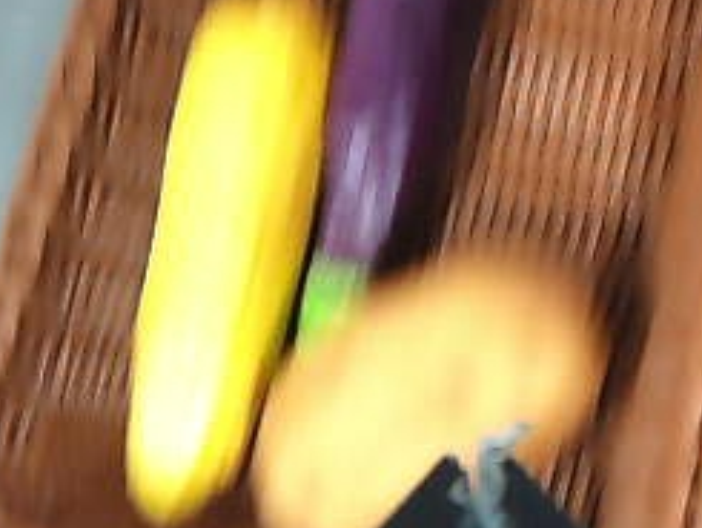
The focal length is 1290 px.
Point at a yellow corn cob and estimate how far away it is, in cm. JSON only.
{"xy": [244, 153], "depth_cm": 33.7}
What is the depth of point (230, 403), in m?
0.334
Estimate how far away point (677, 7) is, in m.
0.372
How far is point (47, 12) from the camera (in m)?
0.421
